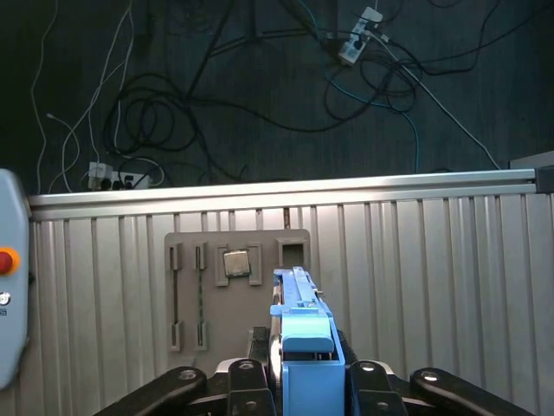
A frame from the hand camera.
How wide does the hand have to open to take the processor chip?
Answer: 34mm wide.
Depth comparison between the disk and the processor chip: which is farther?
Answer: The processor chip, I'd say.
